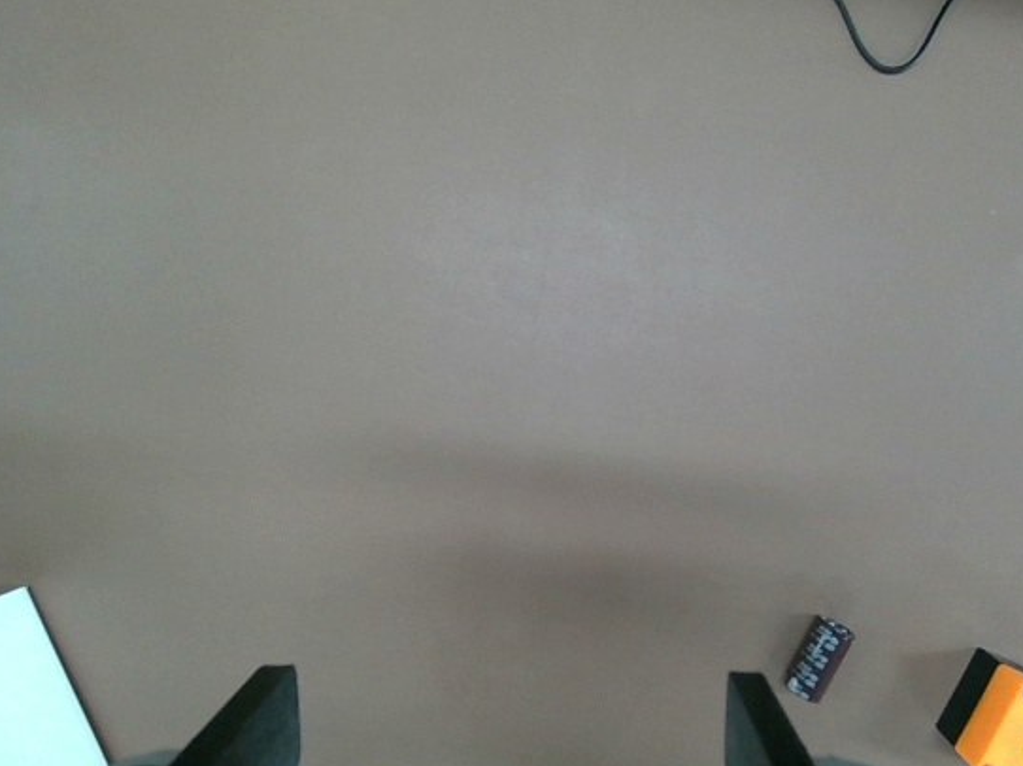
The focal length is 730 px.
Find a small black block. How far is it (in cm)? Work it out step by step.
Pixel: (821, 659)
Opposite edges: (798, 697), (836, 621)
Size in the image = √((836 − 798)² + (697 − 621)²) = 85 px
True size ≈ 6.6 cm
Depth = focal length × true size / size in the image = 730 × 6.6 / 85 = 56.7 cm
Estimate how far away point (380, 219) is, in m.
0.559
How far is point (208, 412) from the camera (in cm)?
57.9
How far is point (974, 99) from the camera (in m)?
0.540
